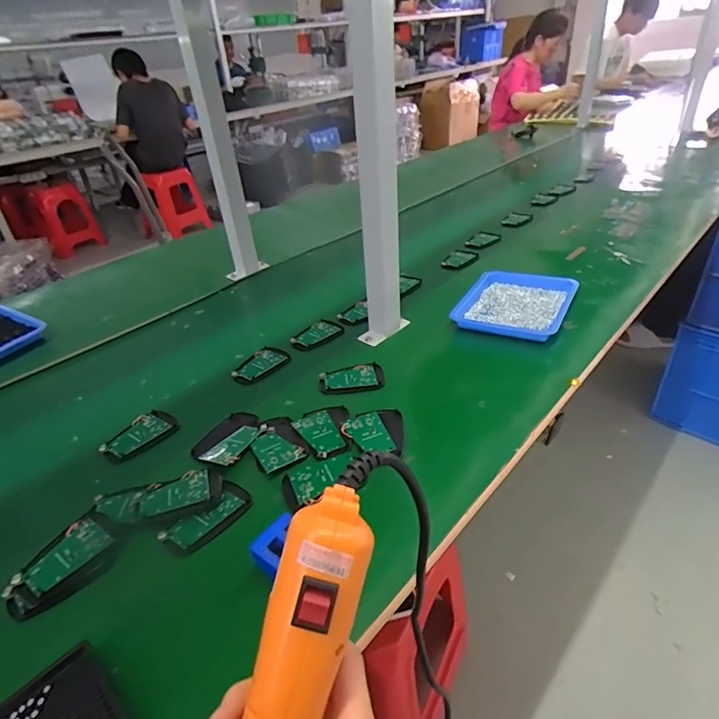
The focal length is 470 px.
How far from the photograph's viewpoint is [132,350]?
2.914 feet

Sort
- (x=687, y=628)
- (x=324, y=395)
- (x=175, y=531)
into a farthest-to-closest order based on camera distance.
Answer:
(x=687, y=628) → (x=324, y=395) → (x=175, y=531)

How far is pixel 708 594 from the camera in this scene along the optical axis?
1134 mm

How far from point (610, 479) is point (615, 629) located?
18.61 inches

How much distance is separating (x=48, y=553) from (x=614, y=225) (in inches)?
50.58

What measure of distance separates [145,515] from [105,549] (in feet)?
0.16

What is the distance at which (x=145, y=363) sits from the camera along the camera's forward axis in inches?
36.02

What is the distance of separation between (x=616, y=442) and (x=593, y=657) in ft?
2.37

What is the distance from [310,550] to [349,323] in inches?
27.51

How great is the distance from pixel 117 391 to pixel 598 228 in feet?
3.70

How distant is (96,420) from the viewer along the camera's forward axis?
2.700ft

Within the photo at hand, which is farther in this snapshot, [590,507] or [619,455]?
[619,455]

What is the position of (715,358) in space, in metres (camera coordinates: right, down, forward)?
(1.064, -0.004, 1.398)

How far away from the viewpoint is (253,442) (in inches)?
23.86

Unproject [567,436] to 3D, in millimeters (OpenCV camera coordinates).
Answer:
(677, 252, 1519)

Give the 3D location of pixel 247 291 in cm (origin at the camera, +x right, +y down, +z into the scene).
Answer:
(-25.9, -15.7, 108.1)

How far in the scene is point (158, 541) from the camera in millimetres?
501

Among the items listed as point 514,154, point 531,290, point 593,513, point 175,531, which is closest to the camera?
point 175,531

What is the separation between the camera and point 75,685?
38.3 cm

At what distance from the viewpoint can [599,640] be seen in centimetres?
104.7

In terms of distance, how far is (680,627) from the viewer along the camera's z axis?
3.506ft

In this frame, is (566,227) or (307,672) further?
(566,227)

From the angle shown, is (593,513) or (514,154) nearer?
(593,513)
